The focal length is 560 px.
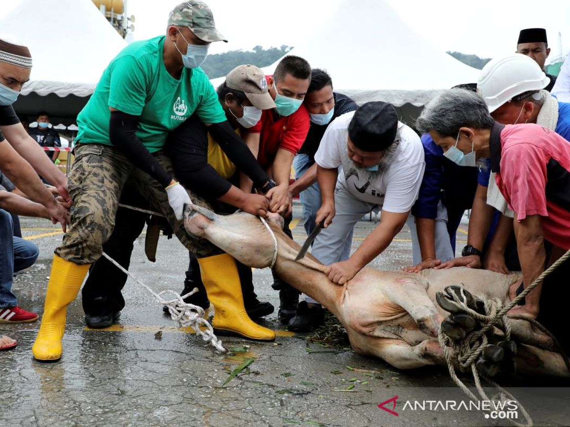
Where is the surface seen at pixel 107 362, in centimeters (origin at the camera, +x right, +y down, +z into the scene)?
(-94, 79, 298)

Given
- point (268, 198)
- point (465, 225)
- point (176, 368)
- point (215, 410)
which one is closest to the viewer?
point (215, 410)

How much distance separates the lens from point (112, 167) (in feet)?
11.0

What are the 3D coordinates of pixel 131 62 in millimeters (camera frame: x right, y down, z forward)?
(-865, -851, 3147)

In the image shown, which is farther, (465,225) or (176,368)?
(465,225)

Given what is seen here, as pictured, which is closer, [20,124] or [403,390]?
[403,390]

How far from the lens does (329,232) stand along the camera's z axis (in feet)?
13.3

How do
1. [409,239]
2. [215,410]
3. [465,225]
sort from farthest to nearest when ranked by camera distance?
[465,225], [409,239], [215,410]

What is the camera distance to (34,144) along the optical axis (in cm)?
372

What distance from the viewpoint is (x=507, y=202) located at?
3047 mm

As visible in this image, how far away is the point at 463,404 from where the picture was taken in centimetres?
262

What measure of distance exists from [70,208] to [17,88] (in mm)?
778

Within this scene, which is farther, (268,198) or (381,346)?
(268,198)

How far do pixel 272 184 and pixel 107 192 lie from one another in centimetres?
108

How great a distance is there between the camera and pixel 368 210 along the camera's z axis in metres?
4.09

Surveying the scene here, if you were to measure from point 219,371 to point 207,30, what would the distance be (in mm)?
1921

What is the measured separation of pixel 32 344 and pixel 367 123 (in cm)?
231

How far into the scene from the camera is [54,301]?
10.1 ft

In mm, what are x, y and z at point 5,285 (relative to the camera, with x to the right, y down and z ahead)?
(-1865, 479, 3722)

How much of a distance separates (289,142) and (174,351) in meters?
1.65

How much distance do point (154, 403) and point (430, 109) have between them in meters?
2.02

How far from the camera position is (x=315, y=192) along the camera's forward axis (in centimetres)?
438

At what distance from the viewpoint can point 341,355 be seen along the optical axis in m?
3.30
